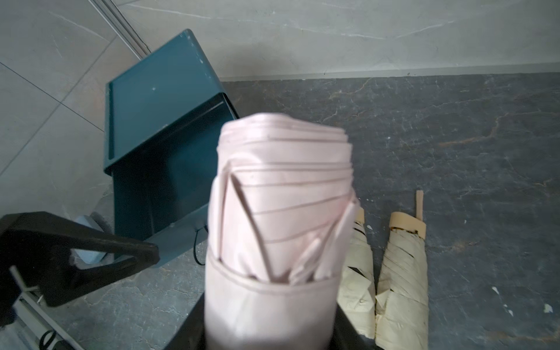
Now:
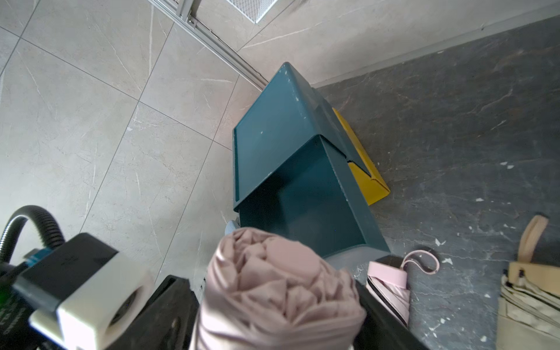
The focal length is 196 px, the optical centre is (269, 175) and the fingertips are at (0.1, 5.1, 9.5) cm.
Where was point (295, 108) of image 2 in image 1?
[198, 68]
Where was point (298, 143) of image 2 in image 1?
[201, 99]
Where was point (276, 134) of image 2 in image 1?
[175, 90]
